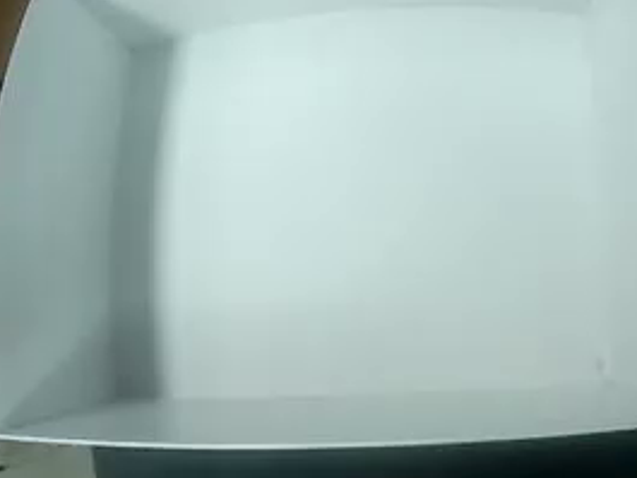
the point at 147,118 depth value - 397 mm
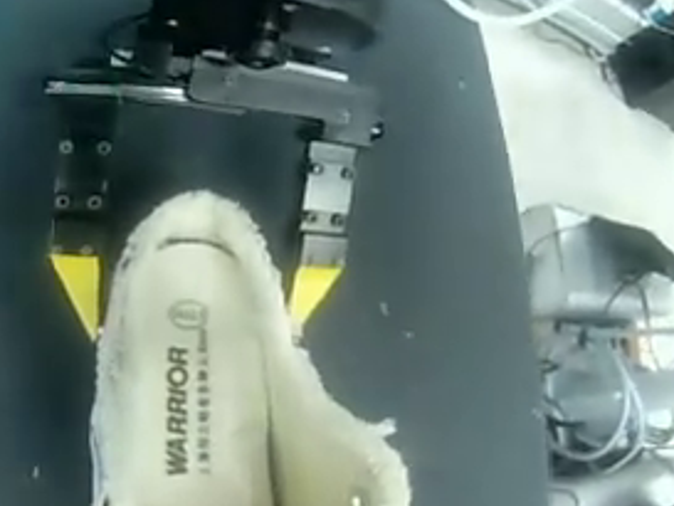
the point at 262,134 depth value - 339 mm
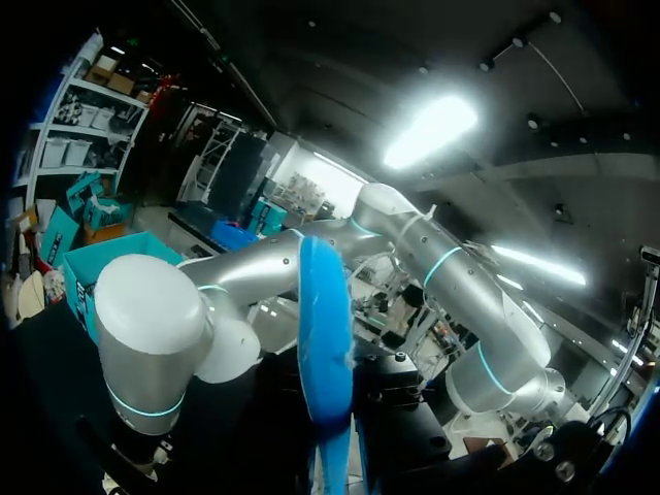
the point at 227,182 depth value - 1568 mm
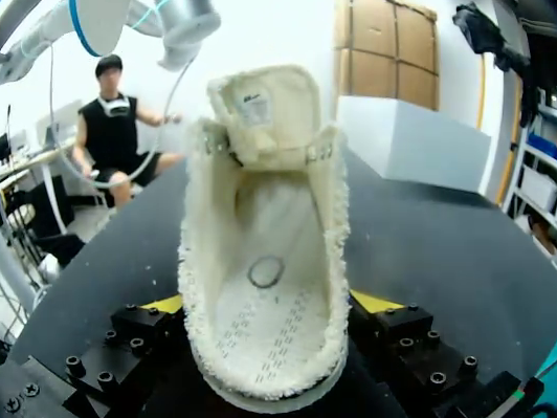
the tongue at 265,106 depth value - 154 mm
